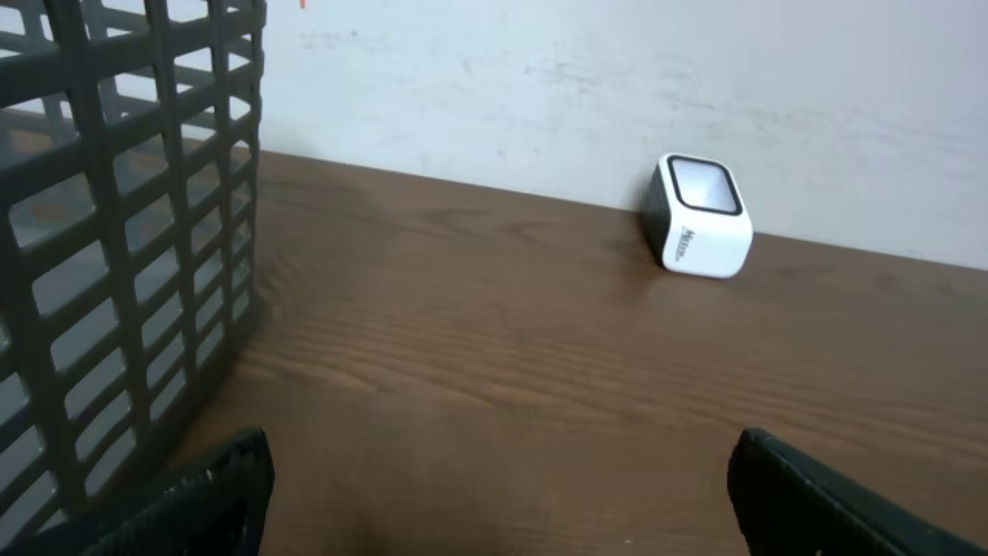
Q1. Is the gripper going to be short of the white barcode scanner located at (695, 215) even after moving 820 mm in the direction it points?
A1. no

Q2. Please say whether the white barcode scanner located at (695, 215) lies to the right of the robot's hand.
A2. yes

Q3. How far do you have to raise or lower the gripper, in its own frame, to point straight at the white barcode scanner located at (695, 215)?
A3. 84 mm down

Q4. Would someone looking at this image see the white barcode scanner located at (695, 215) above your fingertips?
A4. yes

